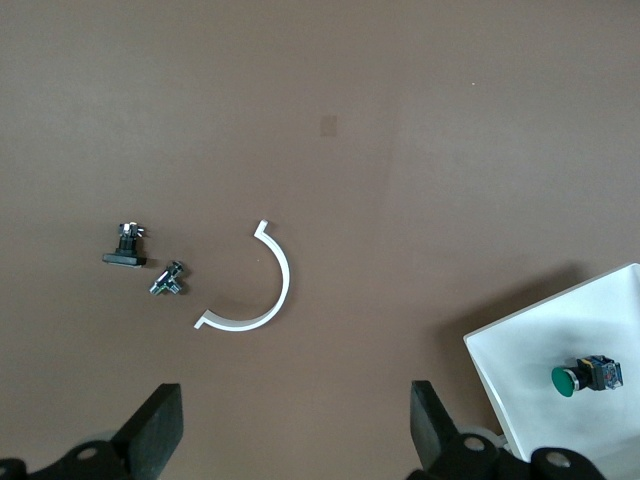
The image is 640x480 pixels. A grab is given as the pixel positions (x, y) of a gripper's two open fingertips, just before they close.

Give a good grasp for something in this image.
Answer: [[98, 257], [154, 250]]

